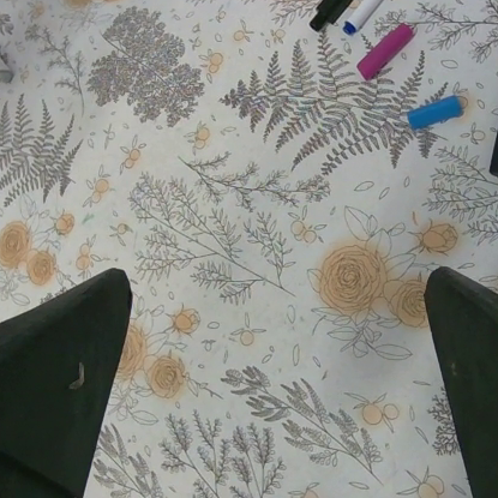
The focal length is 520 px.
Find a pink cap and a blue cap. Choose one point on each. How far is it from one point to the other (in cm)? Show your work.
Pink cap: at (389, 47), depth ≈ 32.8 cm
Blue cap: at (442, 111), depth ≈ 30.7 cm
Difference in the image plane ≈ 5.2 cm
Depth difference = 32.8 - 30.7 = 2.1 cm
Total distance = √(difference in the image plane² + depth difference²) = √(5.2² + 2.1²) = 5.6 cm
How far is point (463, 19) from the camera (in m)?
0.323
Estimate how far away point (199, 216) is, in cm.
36.5
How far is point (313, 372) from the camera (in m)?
0.309
